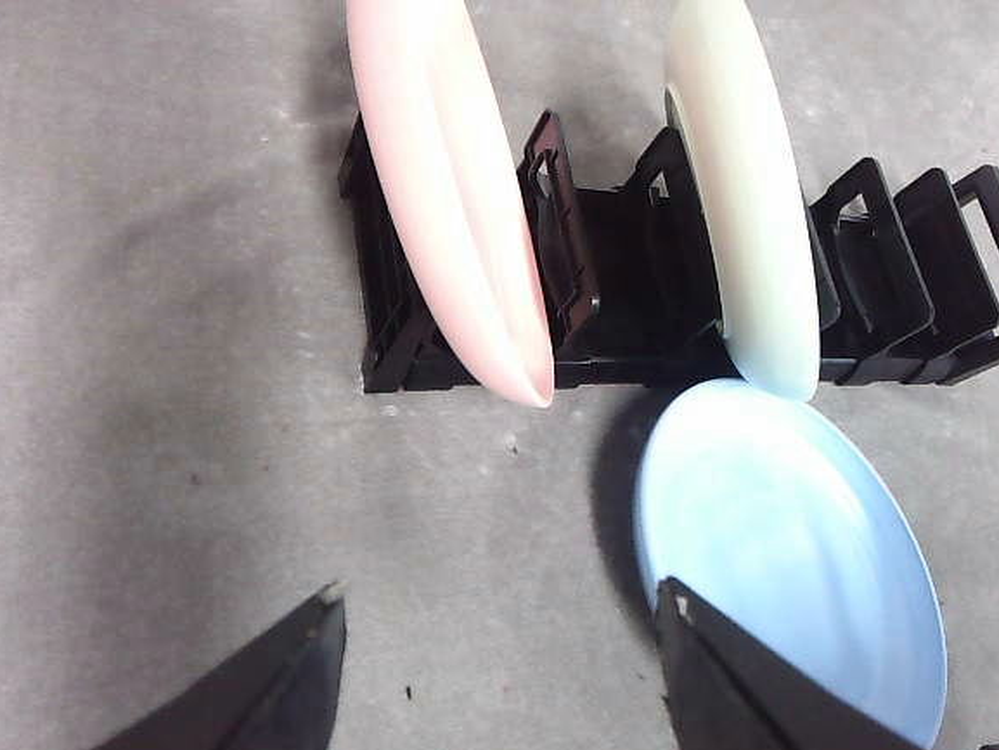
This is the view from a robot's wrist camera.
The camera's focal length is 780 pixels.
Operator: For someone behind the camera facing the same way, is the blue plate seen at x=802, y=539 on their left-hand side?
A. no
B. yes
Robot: A. no
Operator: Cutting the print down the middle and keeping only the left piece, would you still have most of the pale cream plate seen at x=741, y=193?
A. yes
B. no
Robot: B. no
